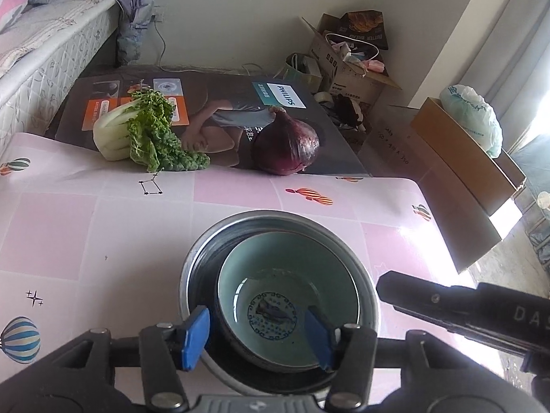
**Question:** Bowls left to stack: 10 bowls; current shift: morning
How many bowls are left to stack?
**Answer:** 10 bowls

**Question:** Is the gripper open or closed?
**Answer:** The gripper is open.

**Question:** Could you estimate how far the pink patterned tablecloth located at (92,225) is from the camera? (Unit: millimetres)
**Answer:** 272 mm

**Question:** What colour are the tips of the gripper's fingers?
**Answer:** Blue

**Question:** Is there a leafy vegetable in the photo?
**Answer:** Yes, there is.

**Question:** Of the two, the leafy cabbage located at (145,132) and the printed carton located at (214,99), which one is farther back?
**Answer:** the printed carton

